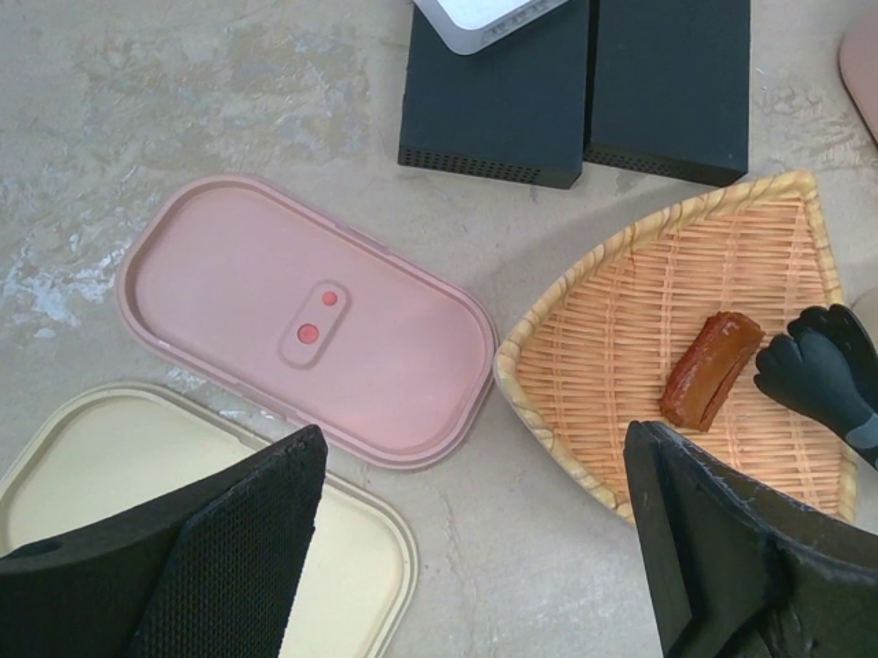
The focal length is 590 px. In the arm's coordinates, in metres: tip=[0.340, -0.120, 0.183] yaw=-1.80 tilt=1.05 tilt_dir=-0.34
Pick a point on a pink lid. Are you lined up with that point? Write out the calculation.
Pink lid: pixel (270, 300)
Spot straight below the gripper: (438, 441)
Offset right in the image: about -0.087 m
Offset up in the image: about 0.070 m
Image right, in the arm's axes = (cos(yaw), sin(yaw)) = (cos(-1.80), sin(-1.80)) = (-0.227, -0.974)
Image up, in the arm's axes = (-sin(yaw), cos(yaw)) = (0.974, -0.227)
Move = offset right * image right + offset up * image up = -0.087 * (-0.227, -0.974) + 0.070 * (0.974, -0.227) = (0.088, 0.069) m
Target = tip + move = (0.340, -0.120) + (0.088, 0.069) = (0.428, -0.051) m
Length of the move = sqrt(0.088^2 + 0.069^2) = 0.112 m
Lined up (within 0.02 m)? 0.112 >= 0.02, so no
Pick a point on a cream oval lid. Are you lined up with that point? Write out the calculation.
Cream oval lid: pixel (129, 442)
Spot straight below the gripper: (438, 441)
Offset right in the image: about -0.146 m
Offset up in the image: about -0.001 m
Image right, in the arm's axes = (cos(yaw), sin(yaw)) = (cos(-1.80), sin(-1.80)) = (-0.227, -0.974)
Image up, in the arm's axes = (-sin(yaw), cos(yaw)) = (0.974, -0.227)
Move = offset right * image right + offset up * image up = -0.146 * (-0.227, -0.974) + (-0.001) * (0.974, -0.227) = (0.032, 0.142) m
Target = tip + move = (0.340, -0.120) + (0.032, 0.142) = (0.372, 0.022) m
Length of the move = sqrt(0.032^2 + 0.142^2) = 0.146 m
Lined up (within 0.02 m)? 0.146 >= 0.02, so no
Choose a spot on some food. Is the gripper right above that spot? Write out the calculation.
Food: pixel (723, 348)
Spot straight below the gripper: (438, 441)
Offset right in the image: about 0.155 m
Offset up in the image: about 0.052 m
Image right, in the arm's axes = (cos(yaw), sin(yaw)) = (cos(-1.80), sin(-1.80)) = (-0.227, -0.974)
Image up, in the arm's axes = (-sin(yaw), cos(yaw)) = (0.974, -0.227)
Move = offset right * image right + offset up * image up = 0.155 * (-0.227, -0.974) + 0.052 * (0.974, -0.227) = (0.015, -0.163) m
Target = tip + move = (0.340, -0.120) + (0.015, -0.163) = (0.355, -0.283) m
Length of the move = sqrt(0.015^2 + (-0.163)^2) = 0.164 m
Lined up (within 0.02 m)? 0.164 >= 0.02, so no
